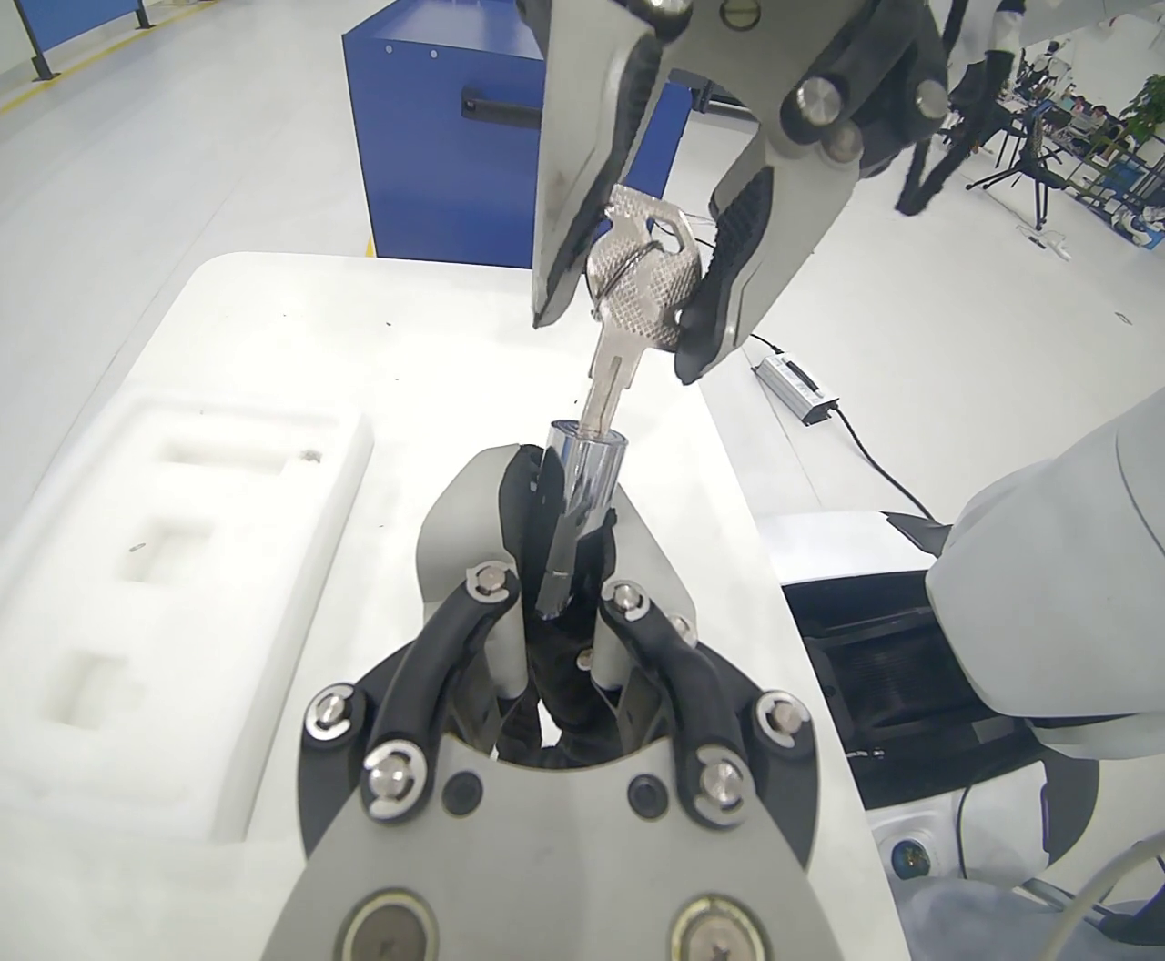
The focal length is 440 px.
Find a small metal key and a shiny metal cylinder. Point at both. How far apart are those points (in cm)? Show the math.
Small metal key: pixel (637, 281), depth ≈ 9.0 cm
Shiny metal cylinder: pixel (580, 469), depth ≈ 10.4 cm
Offset in the image plane ≈ 4.0 cm
Depth offset = 10.4 - 9.0 = 1.4 cm
Straight-line distance = sqrt(offset in the image plane^2 + depth offset^2) = sqrt(4.0^2 + 1.4^2) = 4.2 cm
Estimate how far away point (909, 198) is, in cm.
14.0
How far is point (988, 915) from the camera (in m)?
0.36
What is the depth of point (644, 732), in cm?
7.9
